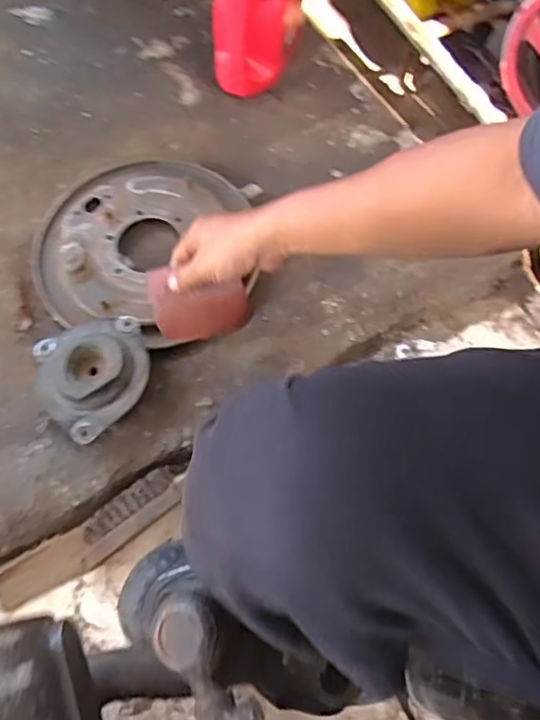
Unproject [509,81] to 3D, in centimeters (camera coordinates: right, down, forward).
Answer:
(31.7, -37.2, 76.5)

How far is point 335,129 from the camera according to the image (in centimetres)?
91.4

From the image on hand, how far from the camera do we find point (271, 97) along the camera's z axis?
36.36 inches

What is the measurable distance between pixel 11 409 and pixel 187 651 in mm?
467

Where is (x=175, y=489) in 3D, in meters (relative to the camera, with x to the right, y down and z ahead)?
(-0.107, 0.139, 0.684)

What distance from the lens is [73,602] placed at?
2.192ft

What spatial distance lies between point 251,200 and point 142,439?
37.8 cm

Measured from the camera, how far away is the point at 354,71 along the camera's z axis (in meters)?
0.970

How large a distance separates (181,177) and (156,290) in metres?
0.306

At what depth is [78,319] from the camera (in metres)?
0.753

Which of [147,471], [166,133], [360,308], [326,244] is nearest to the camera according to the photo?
[326,244]

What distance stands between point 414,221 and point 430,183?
0.106 feet

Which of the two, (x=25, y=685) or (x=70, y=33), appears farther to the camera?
(x=70, y=33)

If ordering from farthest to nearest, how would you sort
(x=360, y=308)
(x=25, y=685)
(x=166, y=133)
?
(x=166, y=133) > (x=360, y=308) > (x=25, y=685)

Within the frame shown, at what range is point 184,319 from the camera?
23.35 inches

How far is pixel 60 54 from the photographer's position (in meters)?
0.954

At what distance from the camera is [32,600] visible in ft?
2.186

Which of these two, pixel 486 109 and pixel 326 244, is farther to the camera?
pixel 486 109

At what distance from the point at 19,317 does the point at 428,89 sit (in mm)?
697

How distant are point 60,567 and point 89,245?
395 mm

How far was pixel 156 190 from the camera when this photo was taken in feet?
2.722

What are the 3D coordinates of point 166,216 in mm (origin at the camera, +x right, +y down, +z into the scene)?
(-148, -204, 820)

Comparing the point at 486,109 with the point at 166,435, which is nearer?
the point at 166,435
